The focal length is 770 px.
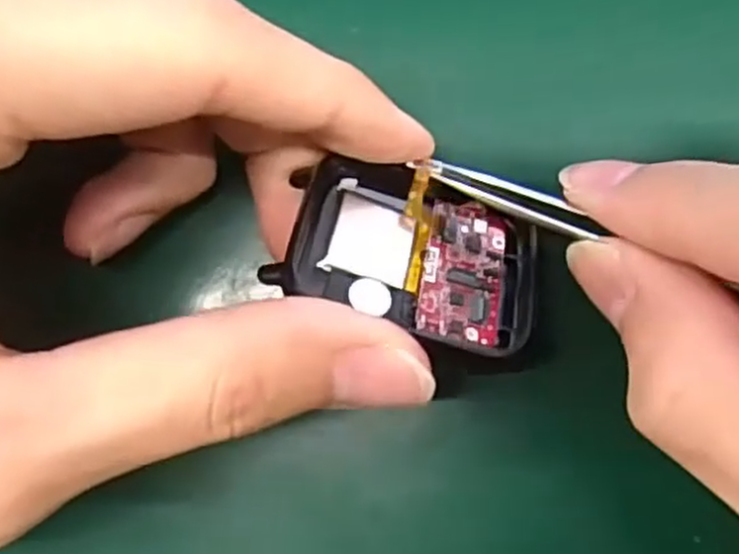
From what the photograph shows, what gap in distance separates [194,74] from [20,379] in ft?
0.157

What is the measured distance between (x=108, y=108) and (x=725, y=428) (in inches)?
3.63

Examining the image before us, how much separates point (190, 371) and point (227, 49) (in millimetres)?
46

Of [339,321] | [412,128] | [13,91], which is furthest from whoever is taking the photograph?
[412,128]

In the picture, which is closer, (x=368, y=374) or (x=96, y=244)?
(x=368, y=374)

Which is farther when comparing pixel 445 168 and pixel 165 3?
pixel 445 168

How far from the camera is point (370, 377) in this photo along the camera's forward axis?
119 millimetres

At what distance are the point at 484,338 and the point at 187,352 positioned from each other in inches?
1.96

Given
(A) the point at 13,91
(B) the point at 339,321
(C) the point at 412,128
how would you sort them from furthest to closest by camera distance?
(C) the point at 412,128
(B) the point at 339,321
(A) the point at 13,91

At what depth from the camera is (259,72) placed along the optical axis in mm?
114

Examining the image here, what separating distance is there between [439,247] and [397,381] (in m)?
0.030

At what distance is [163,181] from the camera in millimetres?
144

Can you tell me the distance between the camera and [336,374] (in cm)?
11.8

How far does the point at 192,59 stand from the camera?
0.349 feet

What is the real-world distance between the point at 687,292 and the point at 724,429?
2.0 cm

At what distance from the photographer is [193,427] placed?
112mm

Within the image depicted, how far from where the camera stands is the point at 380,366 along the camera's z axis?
11.9 centimetres

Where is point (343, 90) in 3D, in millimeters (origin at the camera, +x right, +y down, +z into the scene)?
(-4, -31, 127)

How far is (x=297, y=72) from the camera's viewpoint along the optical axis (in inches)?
4.72

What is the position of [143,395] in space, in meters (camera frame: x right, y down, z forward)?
(-0.031, 0.016, 0.109)

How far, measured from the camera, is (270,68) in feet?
0.381

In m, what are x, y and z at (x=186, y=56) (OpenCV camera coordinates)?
(-0.025, -0.030, 0.106)
